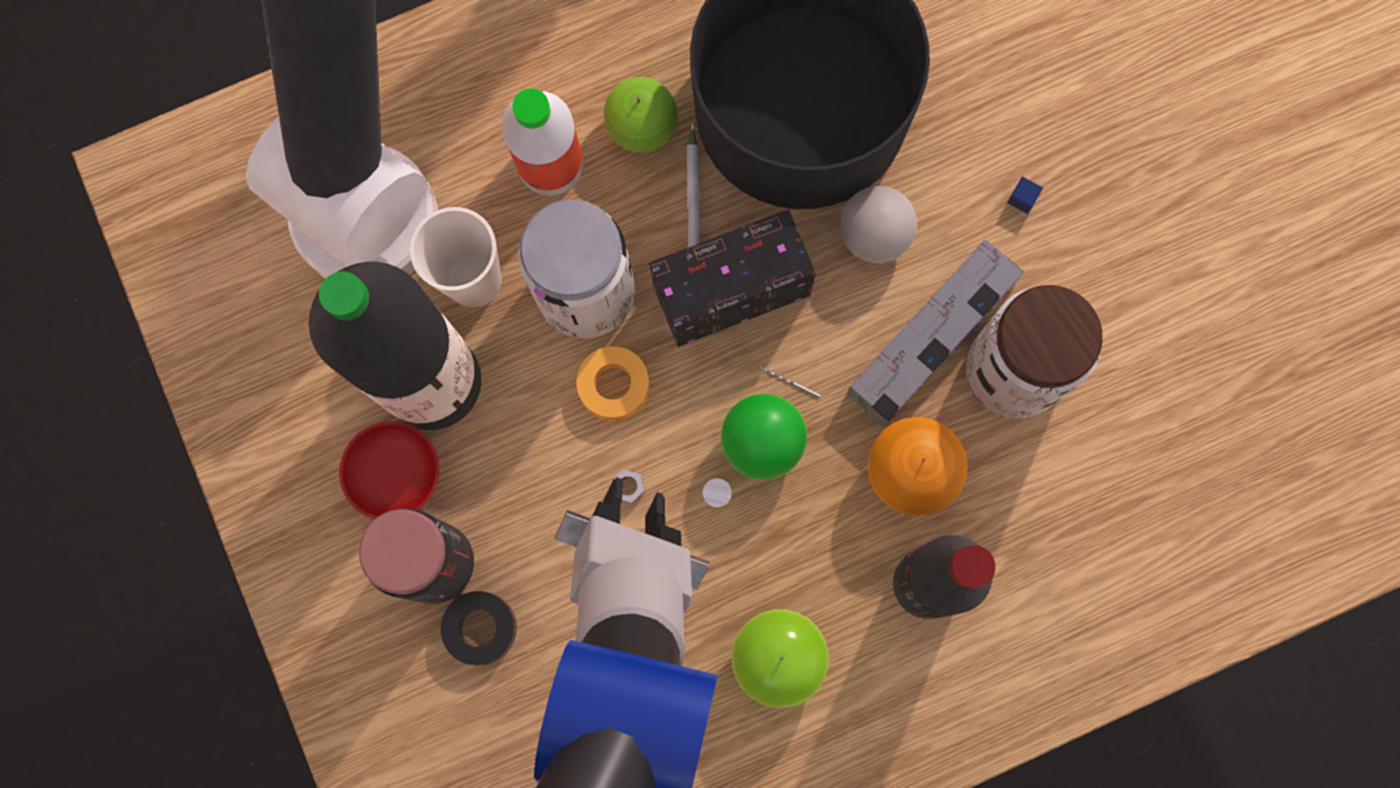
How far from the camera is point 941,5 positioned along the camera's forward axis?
4.394 ft

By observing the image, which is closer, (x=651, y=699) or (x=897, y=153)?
(x=651, y=699)

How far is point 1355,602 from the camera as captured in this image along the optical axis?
1.236 metres

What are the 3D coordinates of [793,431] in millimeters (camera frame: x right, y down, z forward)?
(77, 31, 1205)

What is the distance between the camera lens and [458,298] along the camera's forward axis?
1.241 meters

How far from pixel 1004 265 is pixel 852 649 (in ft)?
1.163

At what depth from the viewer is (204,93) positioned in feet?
7.333

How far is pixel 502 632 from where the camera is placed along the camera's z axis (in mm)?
1223

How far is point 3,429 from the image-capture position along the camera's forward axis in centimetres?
214.4

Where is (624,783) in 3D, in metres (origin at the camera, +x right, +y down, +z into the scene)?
(-0.040, 0.209, 0.780)

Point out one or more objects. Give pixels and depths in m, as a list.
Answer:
- pot (806,93): 1.322 m
- ball (878,224): 1.235 m

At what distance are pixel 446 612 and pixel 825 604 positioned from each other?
321 mm

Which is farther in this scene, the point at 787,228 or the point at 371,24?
the point at 787,228

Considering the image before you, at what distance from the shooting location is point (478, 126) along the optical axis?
52.15 inches

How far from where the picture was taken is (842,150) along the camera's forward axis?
131.1 centimetres

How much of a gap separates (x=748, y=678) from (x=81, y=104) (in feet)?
5.249

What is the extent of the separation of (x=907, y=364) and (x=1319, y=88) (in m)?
0.466

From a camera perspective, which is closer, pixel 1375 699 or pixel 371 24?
pixel 371 24
